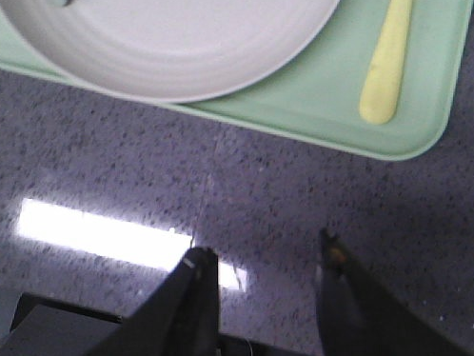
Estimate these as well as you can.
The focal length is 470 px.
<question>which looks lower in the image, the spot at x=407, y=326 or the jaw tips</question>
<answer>the spot at x=407, y=326</answer>
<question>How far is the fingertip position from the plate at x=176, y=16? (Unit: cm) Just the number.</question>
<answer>22.6</answer>
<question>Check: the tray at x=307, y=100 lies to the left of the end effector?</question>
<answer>no</answer>
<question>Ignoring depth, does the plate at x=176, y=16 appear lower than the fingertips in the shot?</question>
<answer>no</answer>
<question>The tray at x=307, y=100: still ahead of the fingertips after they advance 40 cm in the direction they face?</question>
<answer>no</answer>
